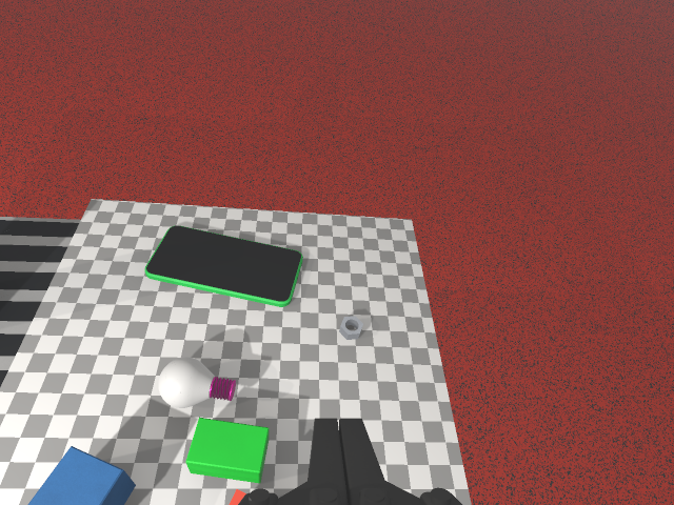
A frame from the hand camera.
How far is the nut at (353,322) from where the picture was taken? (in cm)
Somewhere near 42.4 centimeters.
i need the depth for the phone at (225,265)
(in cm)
About 44.5 centimeters.
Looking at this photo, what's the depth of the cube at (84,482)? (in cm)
Somewhere near 27.8 centimeters.
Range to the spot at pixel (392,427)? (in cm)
Approximately 36.8 centimeters.
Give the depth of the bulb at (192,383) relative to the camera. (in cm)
Looks like 33.5 centimeters.
